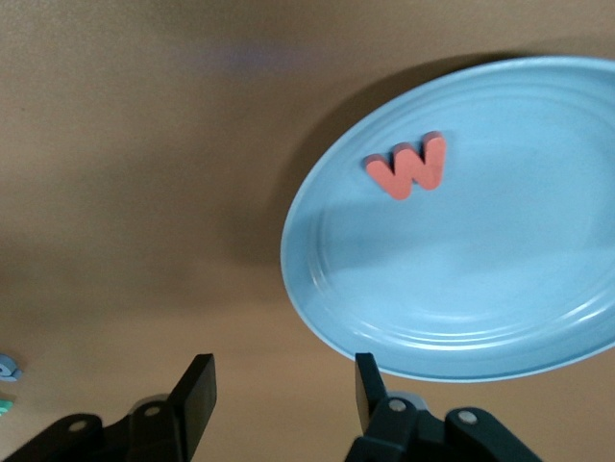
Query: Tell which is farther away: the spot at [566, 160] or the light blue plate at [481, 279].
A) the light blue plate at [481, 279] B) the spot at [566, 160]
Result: A)
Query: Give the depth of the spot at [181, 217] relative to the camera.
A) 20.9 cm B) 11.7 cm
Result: A)
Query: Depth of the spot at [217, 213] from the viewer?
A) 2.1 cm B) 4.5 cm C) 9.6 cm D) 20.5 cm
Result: D)
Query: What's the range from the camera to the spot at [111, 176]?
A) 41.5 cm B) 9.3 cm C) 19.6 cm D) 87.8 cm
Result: C)
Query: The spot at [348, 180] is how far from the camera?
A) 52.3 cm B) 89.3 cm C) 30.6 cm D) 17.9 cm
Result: D)
